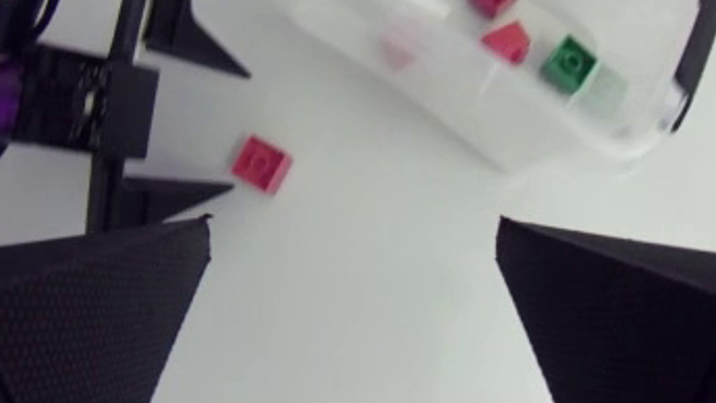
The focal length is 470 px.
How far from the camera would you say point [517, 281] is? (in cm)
~10.0 centimeters
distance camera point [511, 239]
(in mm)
~103 millimeters
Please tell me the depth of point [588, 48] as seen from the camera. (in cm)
~33.4 centimeters
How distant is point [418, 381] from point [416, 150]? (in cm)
~16.7 centimeters
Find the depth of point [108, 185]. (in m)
~0.235 meters
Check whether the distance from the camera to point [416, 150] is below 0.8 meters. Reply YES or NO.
YES
